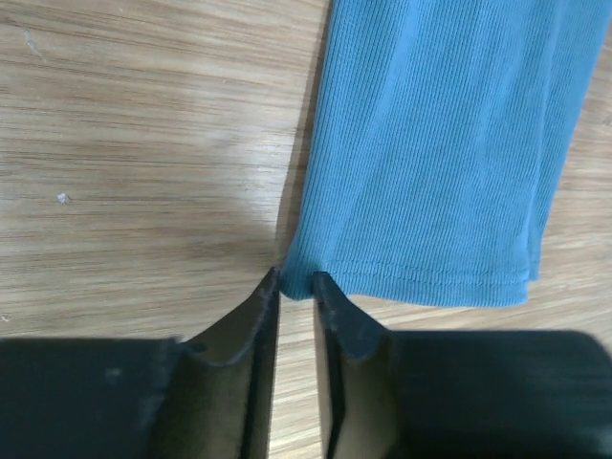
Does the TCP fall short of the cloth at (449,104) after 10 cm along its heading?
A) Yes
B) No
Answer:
B) No
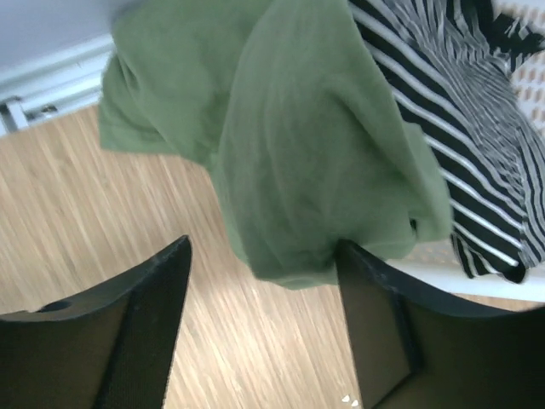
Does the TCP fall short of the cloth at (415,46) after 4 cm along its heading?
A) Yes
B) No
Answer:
A) Yes
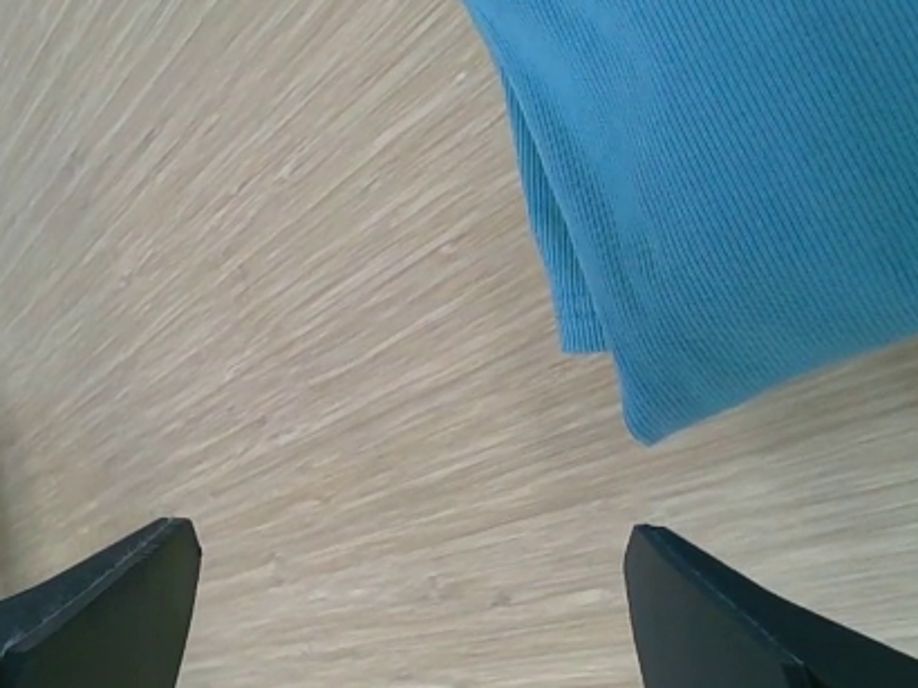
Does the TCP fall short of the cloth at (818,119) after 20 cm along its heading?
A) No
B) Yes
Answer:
A) No
